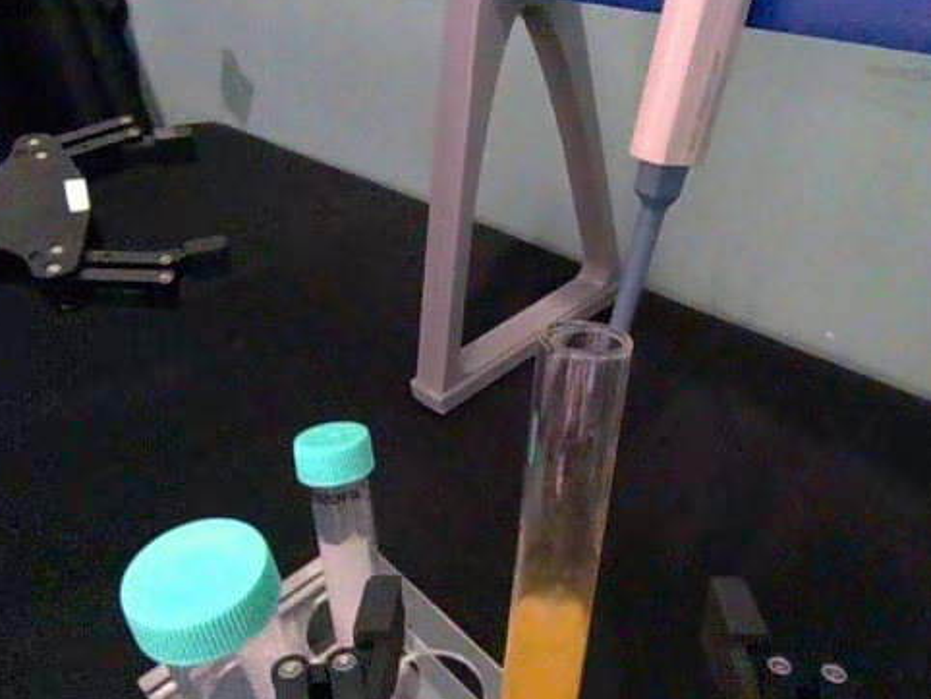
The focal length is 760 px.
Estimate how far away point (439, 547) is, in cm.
33.7
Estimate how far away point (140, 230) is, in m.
0.615
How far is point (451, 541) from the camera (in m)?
0.339
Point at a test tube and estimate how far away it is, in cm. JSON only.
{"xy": [566, 495], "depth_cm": 15.2}
